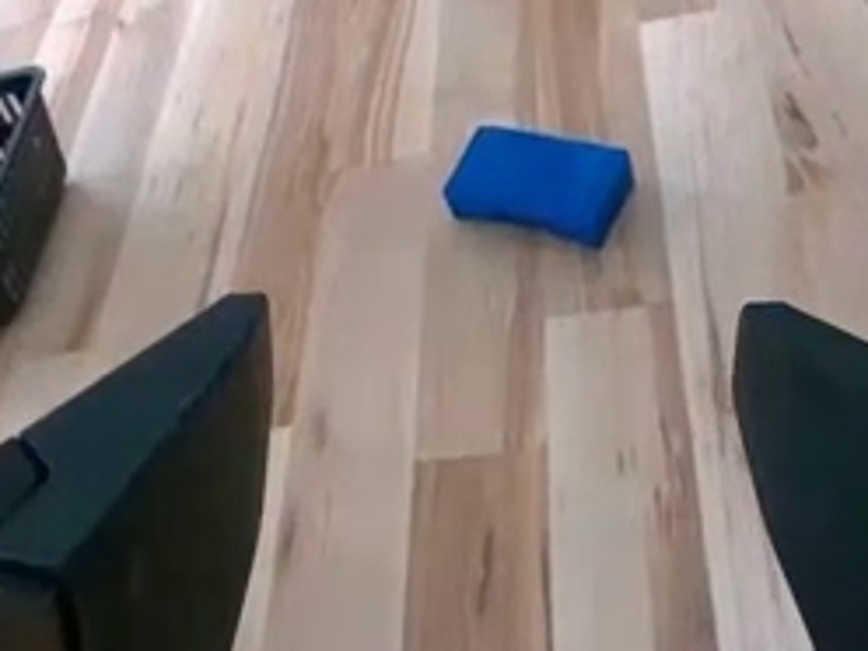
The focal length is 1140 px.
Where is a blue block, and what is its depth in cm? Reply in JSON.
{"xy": [547, 183], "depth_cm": 40.5}
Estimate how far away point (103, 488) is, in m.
0.069
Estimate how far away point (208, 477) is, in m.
0.083
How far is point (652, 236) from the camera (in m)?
0.396
